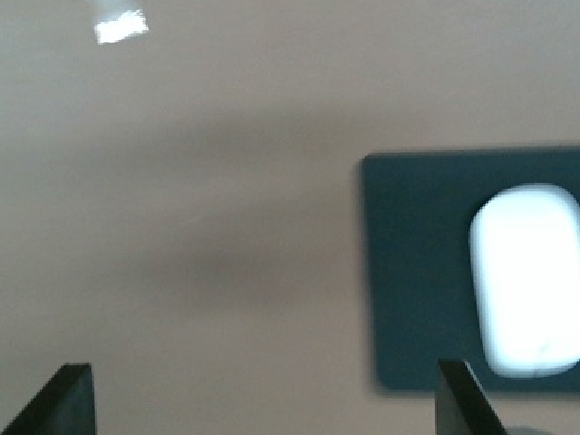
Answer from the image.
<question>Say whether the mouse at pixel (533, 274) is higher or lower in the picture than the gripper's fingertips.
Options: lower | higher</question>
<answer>higher</answer>
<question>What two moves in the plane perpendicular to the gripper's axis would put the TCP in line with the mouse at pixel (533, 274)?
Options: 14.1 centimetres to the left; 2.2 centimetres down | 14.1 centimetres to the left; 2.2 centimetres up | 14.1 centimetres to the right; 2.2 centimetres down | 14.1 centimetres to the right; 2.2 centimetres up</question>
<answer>14.1 centimetres to the right; 2.2 centimetres down</answer>
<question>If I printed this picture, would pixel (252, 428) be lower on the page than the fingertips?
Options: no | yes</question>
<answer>yes</answer>
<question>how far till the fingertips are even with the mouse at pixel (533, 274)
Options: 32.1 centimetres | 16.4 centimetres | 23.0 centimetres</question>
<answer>16.4 centimetres</answer>
